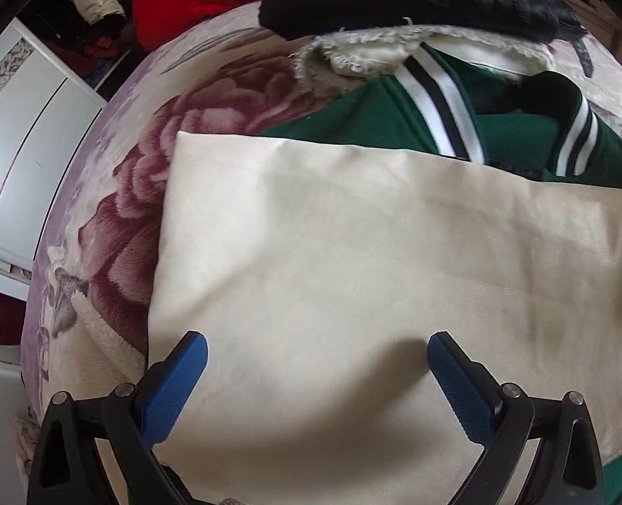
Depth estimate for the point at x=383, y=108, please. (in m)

0.152

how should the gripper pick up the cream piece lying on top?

Pinch an edge or a fold of it and lift slowly, since it looks soft and has no rigid sides to grip.

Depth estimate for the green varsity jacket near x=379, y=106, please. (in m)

0.154

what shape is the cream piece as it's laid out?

It's roughly rectangular.

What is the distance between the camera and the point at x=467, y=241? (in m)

0.131

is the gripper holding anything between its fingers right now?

No, the fingers are open with nothing gripped between them.

